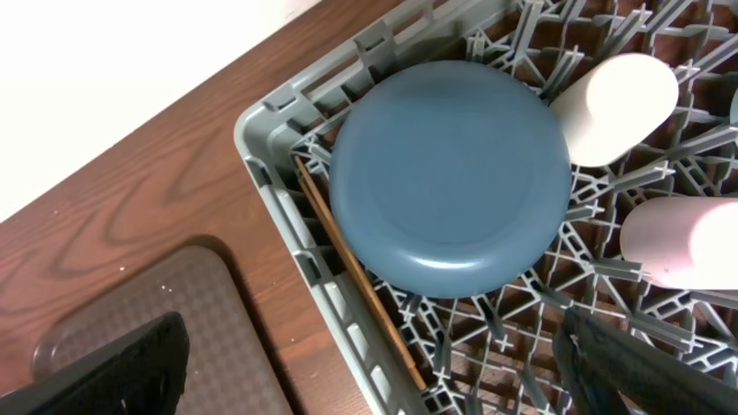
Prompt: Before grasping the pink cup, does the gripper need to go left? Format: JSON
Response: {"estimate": false}

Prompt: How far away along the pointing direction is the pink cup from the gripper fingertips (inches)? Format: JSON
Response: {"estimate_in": 5.9}

